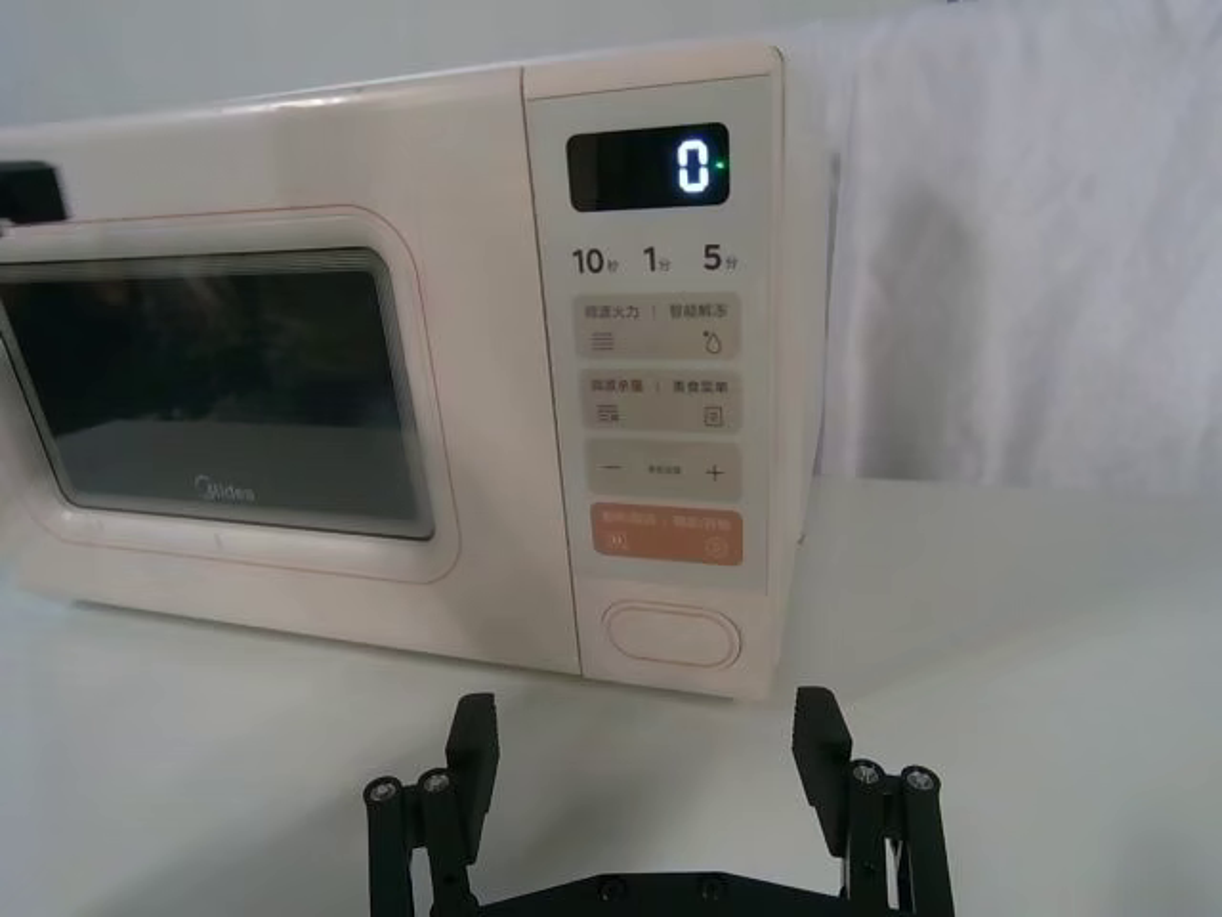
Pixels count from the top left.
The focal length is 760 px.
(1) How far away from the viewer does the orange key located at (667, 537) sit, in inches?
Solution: Around 11.3 inches
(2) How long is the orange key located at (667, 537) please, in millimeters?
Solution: Around 58 millimeters
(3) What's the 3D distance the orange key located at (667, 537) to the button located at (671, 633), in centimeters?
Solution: Around 4.4 centimeters
